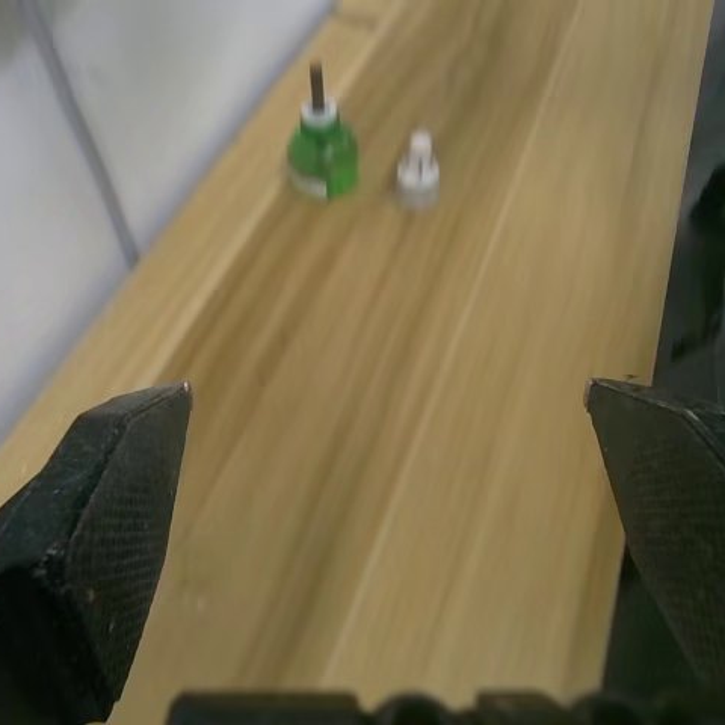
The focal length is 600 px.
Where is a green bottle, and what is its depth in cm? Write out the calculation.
Position in the image: (323, 154)
Opposite edges: (296, 131), (351, 131)
Span in pixels = 351 - 296 = 55 px
Actual span: about 3.2 cm
Depth = focal length * actual span / span in pixels = 600 * 3.2 / 55 = 34.9 cm
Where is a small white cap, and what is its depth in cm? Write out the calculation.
Position in the image: (419, 172)
Opposite edges: (418, 130), (418, 207)
Span in pixels = 207 - 130 = 77 px
Actual span: about 4.6 cm
Depth = focal length * actual span / span in pixels = 600 * 4.6 / 77 = 35.8 cm
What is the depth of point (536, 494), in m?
0.264
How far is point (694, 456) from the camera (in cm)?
7.5
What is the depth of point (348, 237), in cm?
36.4
